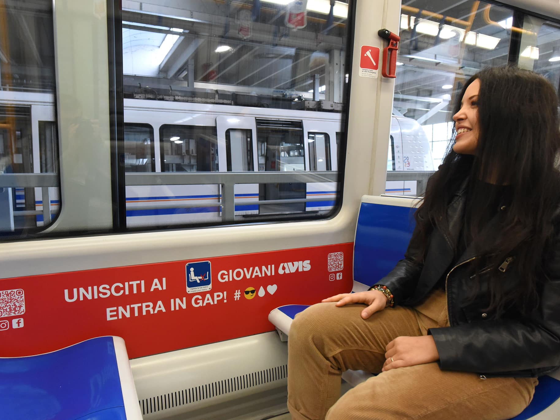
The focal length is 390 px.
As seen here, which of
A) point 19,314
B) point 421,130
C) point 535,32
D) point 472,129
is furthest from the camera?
point 421,130

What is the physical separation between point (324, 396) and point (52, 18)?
165 centimetres

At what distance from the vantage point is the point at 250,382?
5.93ft

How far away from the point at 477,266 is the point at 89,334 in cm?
144

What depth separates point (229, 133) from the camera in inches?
110

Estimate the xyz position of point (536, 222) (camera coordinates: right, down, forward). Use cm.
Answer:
(66, 3, 101)

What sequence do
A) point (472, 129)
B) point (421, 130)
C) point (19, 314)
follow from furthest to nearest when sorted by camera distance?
point (421, 130) → point (19, 314) → point (472, 129)

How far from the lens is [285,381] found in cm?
190

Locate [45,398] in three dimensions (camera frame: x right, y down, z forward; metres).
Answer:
(-0.72, 0.58, 1.20)

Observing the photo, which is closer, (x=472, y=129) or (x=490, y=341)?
(x=490, y=341)

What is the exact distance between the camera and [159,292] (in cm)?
166

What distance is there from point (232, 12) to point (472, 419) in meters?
1.84

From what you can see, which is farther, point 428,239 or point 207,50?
point 207,50

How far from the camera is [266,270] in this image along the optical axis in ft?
6.21

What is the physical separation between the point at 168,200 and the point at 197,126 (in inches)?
24.1

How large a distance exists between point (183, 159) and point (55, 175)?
44.8 inches

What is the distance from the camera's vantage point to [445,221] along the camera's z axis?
1.23 meters

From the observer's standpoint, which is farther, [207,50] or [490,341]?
[207,50]

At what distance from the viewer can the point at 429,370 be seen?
3.21 ft

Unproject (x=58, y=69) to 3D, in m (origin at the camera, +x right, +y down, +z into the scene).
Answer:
(-0.83, -0.53, 1.47)

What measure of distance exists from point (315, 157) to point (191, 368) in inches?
62.5

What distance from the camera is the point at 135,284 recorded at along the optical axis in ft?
5.28

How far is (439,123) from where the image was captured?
4641 millimetres
